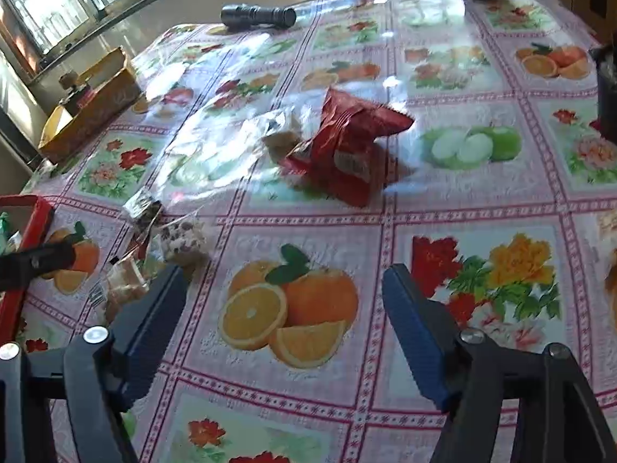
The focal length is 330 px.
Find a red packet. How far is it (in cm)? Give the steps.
Location: (335, 159)
Opposite edges: (321, 188), (370, 101)
Size in the image = sqrt((370 - 321)^2 + (188 - 101)^2) = 100 px
Actual size: about 7.3 cm
Distance from the camera = focal length * actual size / size in the image = 330 * 7.3 / 100 = 24.1 cm
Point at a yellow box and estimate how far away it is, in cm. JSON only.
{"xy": [64, 135], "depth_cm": 39.1}
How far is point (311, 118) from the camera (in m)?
0.294
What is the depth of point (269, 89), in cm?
37.3
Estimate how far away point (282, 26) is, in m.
0.511
